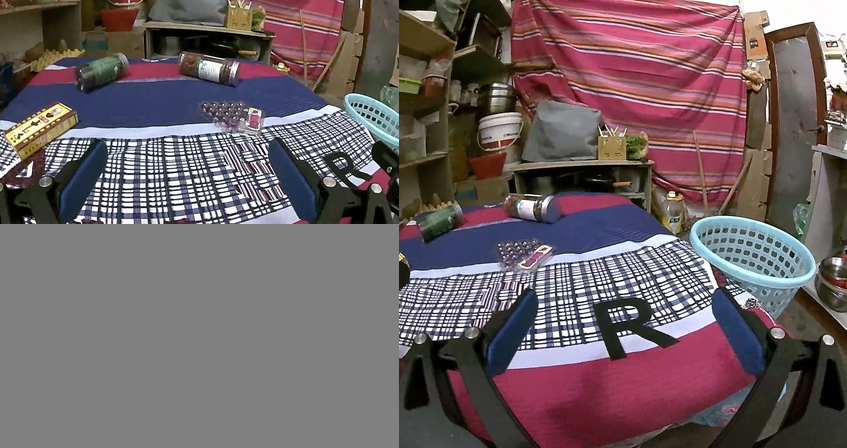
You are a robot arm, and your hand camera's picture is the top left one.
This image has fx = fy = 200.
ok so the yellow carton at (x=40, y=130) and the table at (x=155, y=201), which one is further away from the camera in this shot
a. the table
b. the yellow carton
b.
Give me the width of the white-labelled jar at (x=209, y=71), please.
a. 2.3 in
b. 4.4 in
a.
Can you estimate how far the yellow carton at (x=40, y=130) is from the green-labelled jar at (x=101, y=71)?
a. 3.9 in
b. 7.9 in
b.
